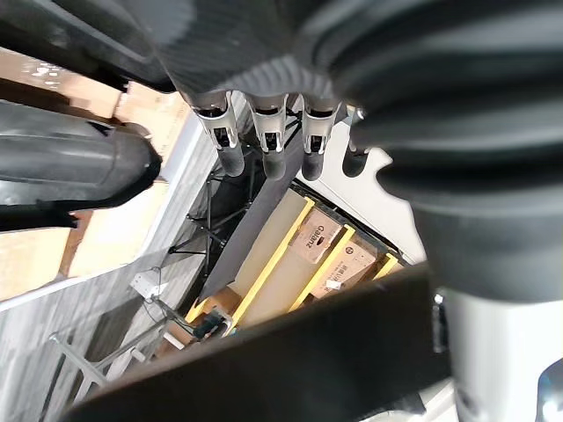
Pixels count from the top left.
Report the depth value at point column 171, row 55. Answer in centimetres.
Point column 171, row 55 sits about 7.1 cm away.
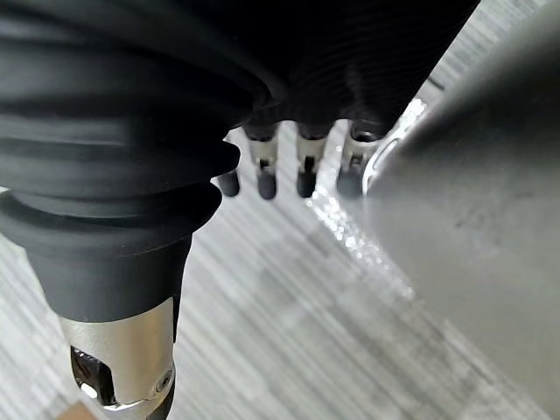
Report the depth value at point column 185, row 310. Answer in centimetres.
Point column 185, row 310 sits about 68.7 cm away.
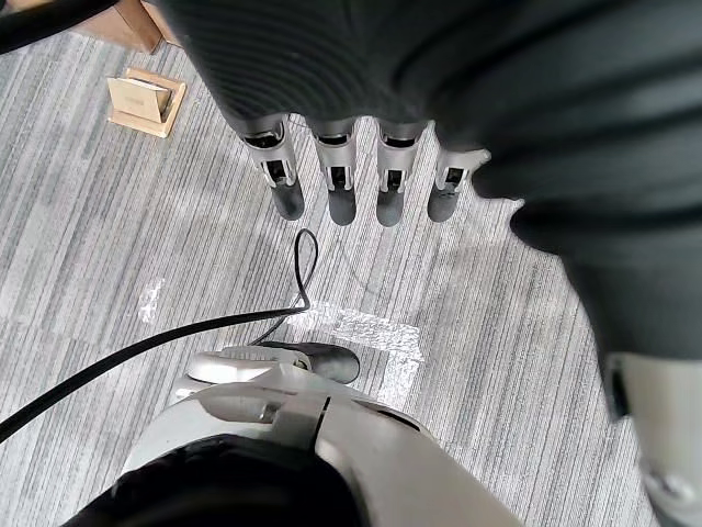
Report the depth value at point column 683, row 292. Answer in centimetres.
Point column 683, row 292 sits about 6.2 cm away.
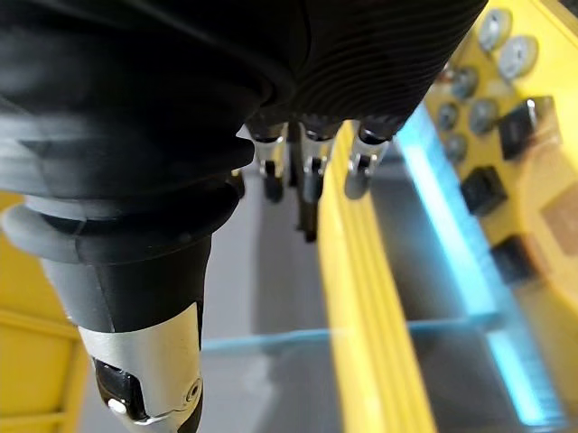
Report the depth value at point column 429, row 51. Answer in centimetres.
Point column 429, row 51 sits about 6.7 cm away.
